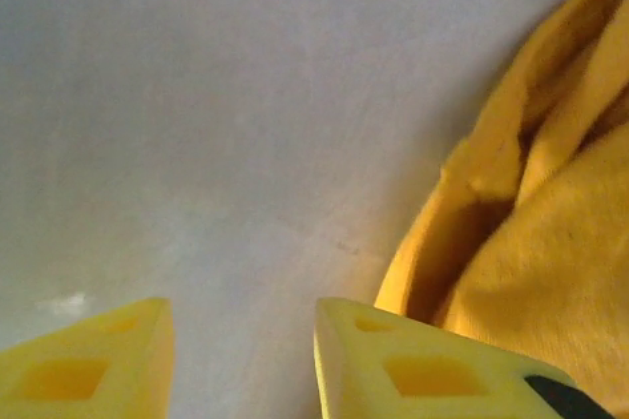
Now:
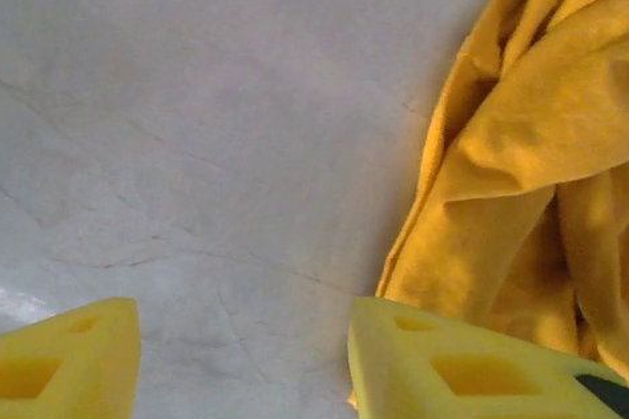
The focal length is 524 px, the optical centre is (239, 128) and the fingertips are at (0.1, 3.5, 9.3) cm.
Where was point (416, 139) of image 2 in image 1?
[363, 287]
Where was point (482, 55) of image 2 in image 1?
[484, 172]
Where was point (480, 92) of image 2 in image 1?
[479, 220]
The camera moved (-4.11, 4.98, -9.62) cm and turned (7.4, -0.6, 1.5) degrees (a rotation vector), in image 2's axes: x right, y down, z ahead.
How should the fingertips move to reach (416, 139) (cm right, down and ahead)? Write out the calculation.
In image 1: (363, 287)
Lens distortion: small
With the camera's turn undone = (363, 287) rotated by (-7.4, 0.6, -1.5) degrees = (380, 361)
Parallax in y = 361 - 139 = 222 px
Pixels from centre = 361 - 128 = 233 px
Depth = (focal length * move down - pixels from centre * move ahead) / parallax = (524 * 4.98 - 233 * (-9.62)) / 222 = (2609.52 - (-2241.46)) / 222 = 4850.98 / 222 = 21.9 cm
Right of the camera = (x - centre x) * depth / focal length = (416 - 239) * 21.9 / 524 = 7.4 cm
Down from the camera = (y - centre y) * depth / focal length = (139 - 128) * 21.9 / 524 = 0.5 cm
From the fingertips = (right, down, depth) - fingertips = (7.4, 0.5, 21.9) - (0.1, 3.5, 9.3) = (7.3, -3.0, 12.6) cm
Between the fingers? no
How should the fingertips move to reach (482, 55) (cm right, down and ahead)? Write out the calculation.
In image 1: (484, 172)
Lens distortion: small
With the camera's turn undone = (484, 172) rotated by (-7.4, 0.6, -1.5) degrees = (497, 235)
Parallax in y = 235 - 55 = 180 px
Pixels from centre = 235 - 128 = 107 px
Depth = (focal length * move down - pixels from centre * move ahead) / parallax = (524 * 4.98 - 107 * (-9.62)) / 180 = (2609.52 - (-1029.34)) / 180 = 3638.86 / 180 = 20.2 cm
Right of the camera = (x - centre x) * depth / focal length = (482 - 239) * 20.2 / 524 = 9.4 cm
Down from the camera = (y - centre y) * depth / focal length = (55 - 128) * 20.2 / 524 = -2.8 cm
From the fingertips = (right, down, depth) - fingertips = (9.4, -2.8, 20.2) - (0.1, 3.5, 9.3) = (9.3, -6.3, 10.9) cm
Between the fingers? no
